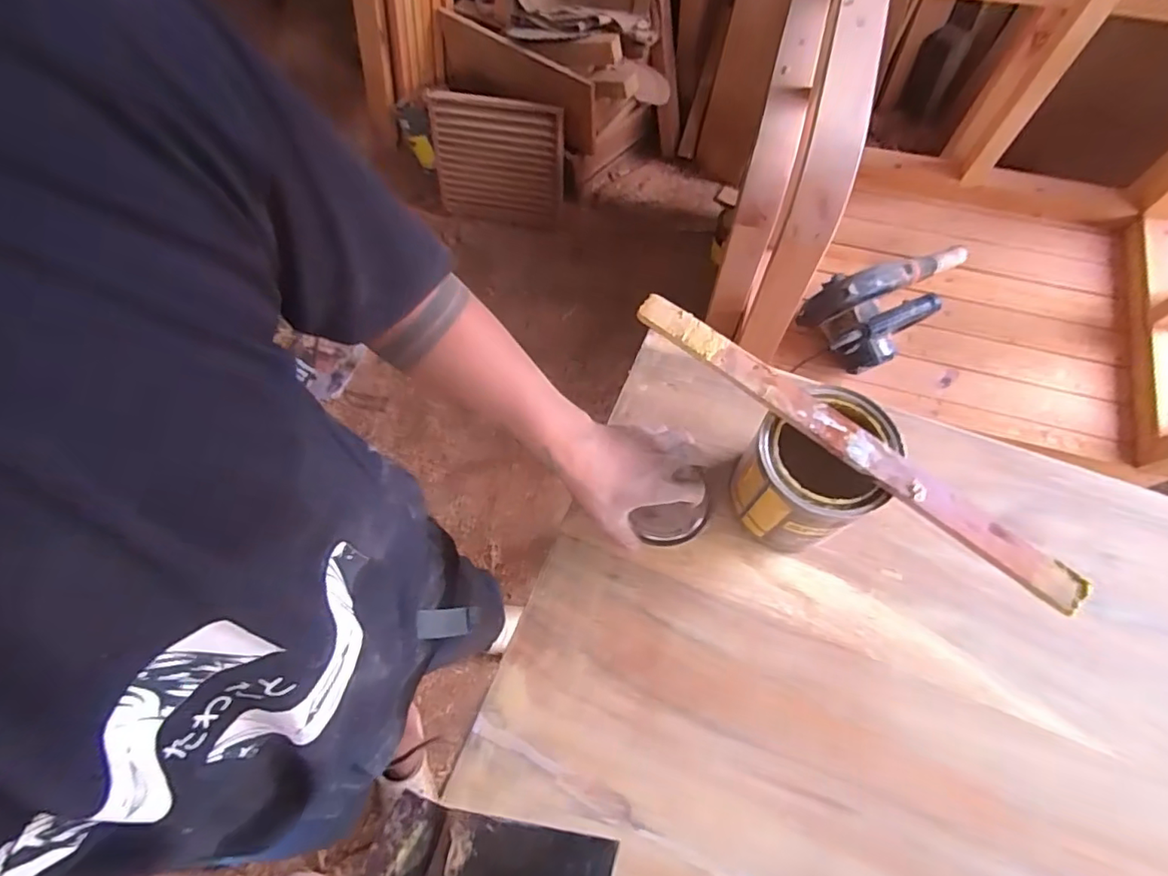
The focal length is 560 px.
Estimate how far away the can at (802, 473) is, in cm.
47.2
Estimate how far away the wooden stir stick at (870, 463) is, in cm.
41.1
